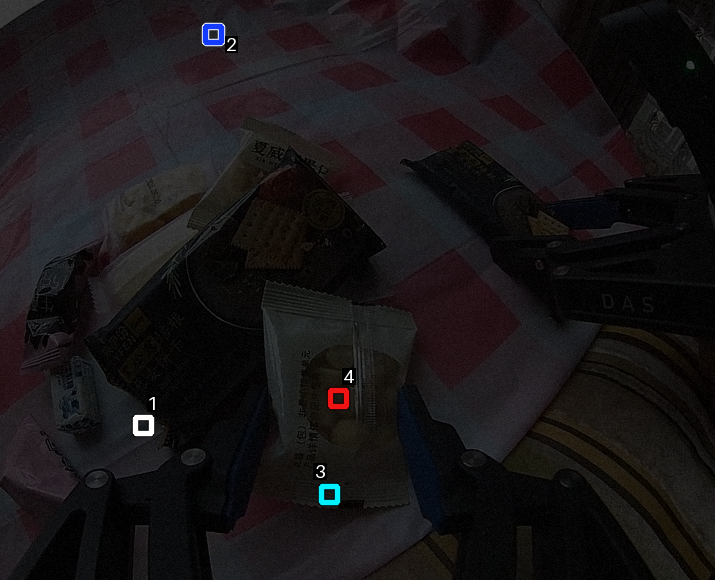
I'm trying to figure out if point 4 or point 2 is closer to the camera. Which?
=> Point 4 is closest.
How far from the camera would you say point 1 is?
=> 11.7 cm from the camera.
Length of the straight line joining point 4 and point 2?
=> Close to 40.2 cm.
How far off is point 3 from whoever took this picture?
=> 10.3 cm from the camera.
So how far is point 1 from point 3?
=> Around 8.5 cm.
